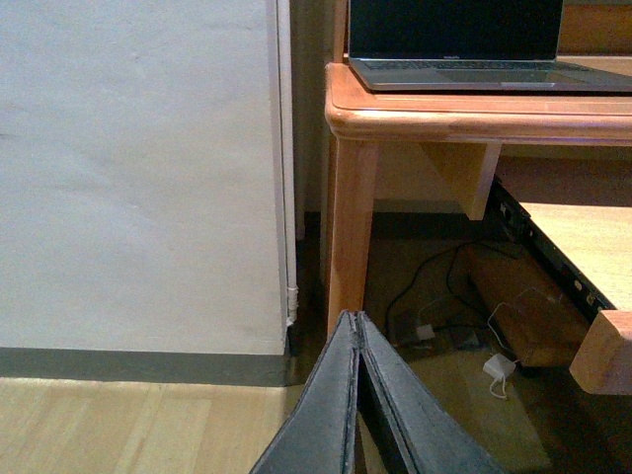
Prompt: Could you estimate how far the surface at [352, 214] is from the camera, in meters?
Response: Close to 0.389 m.

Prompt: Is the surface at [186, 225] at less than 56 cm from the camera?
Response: no

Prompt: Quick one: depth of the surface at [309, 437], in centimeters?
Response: I'd say 6.1 cm.

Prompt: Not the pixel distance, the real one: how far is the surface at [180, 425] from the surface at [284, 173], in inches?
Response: Roughly 24.6 in.

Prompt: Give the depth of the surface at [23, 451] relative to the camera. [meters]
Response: Somewhere near 0.845 m.

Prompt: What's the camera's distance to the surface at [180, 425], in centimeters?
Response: The camera is 89.8 cm from the surface at [180, 425].

